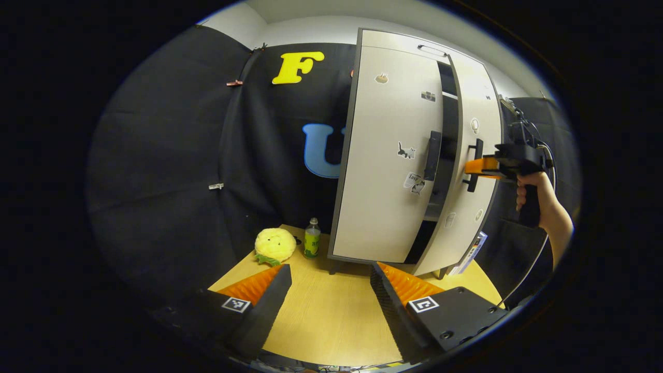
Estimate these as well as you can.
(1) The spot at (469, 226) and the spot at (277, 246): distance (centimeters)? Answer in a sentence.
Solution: The distance separating the spot at (469, 226) and the spot at (277, 246) is roughly 68.8cm.
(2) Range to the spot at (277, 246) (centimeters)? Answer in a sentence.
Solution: Along the camera's viewing axis, the spot at (277, 246) is 60.1cm out.
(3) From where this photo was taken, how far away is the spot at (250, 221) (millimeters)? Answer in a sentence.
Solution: From where the picture was taken, the spot at (250, 221) is about 986mm away.
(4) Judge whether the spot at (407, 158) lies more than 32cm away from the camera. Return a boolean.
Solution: true
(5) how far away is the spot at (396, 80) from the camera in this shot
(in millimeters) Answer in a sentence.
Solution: In this image, the depth of the spot at (396, 80) is roughly 352mm.
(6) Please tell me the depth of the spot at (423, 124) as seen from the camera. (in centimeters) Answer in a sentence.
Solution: The estimated depth of the spot at (423, 124) from the camera is 37.2cm.
